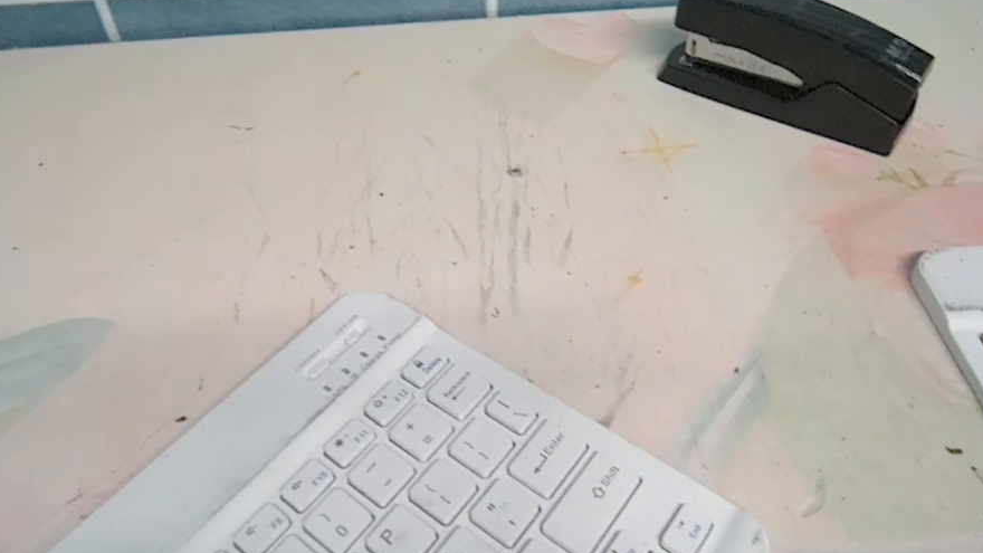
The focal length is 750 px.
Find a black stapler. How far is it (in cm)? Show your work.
Location: (780, 54)
Edge pixels: (675, 19), (915, 99)
Size in pixels = sqrt((915 - 675)^2 + (99 - 19)^2) = 253 px
Real size: about 9.7 cm
Depth = focal length * real size / size in pixels = 750 * 9.7 / 253 = 28.8 cm
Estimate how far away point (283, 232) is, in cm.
28.1
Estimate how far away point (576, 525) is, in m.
0.200
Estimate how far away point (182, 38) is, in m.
0.387
